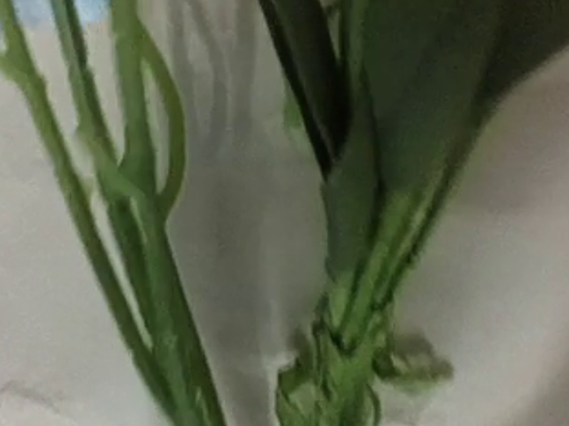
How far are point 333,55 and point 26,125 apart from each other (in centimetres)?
7.6

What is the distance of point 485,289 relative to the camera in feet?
0.32

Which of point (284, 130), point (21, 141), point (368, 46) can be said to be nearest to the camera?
point (368, 46)

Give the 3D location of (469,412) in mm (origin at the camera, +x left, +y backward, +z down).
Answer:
(-31, -100, 34)

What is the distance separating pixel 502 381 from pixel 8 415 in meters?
0.12

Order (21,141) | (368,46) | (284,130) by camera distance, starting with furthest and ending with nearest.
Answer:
(21,141), (284,130), (368,46)

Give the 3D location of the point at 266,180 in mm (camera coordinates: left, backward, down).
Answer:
(3, -108, -6)

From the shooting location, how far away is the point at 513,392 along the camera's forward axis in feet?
0.32

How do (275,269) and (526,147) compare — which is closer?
(526,147)

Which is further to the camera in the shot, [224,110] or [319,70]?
[224,110]

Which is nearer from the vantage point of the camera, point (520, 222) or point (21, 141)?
point (520, 222)

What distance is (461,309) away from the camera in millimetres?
98

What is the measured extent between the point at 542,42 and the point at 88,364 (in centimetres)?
11.1

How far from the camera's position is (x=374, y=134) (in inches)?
3.19

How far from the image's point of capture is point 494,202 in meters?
0.09

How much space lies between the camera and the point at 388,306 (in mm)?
98

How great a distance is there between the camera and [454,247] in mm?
97

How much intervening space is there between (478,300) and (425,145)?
0.101 ft

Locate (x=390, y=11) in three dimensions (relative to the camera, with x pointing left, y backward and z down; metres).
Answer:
(-0.013, -0.077, -0.026)

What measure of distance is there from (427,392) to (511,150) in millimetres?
43

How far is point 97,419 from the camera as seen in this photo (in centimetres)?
13.5

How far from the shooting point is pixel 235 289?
0.11 metres

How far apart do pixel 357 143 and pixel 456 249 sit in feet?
0.09
